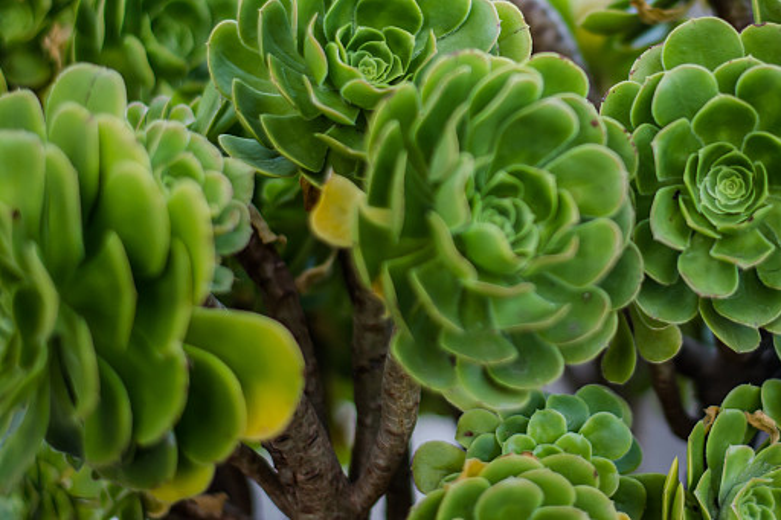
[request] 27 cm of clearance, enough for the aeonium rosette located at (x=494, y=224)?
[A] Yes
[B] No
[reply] [A] Yes
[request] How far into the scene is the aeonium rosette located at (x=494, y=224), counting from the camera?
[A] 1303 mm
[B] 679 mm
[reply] [B] 679 mm
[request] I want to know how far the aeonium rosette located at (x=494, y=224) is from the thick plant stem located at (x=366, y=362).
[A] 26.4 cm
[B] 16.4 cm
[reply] [B] 16.4 cm
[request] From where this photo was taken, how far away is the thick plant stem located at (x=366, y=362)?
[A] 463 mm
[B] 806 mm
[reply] [B] 806 mm
